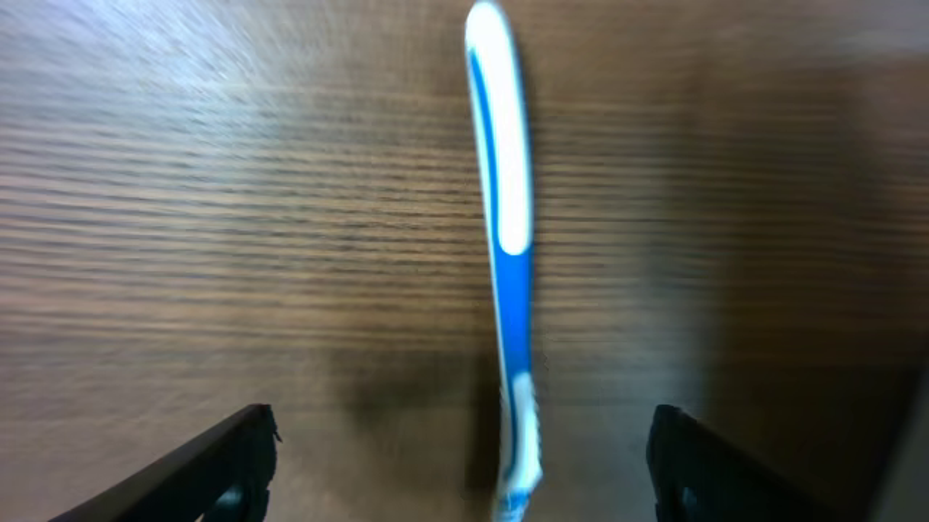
Measured at the fingertips, my distance to the toothbrush is 6.6 centimeters.
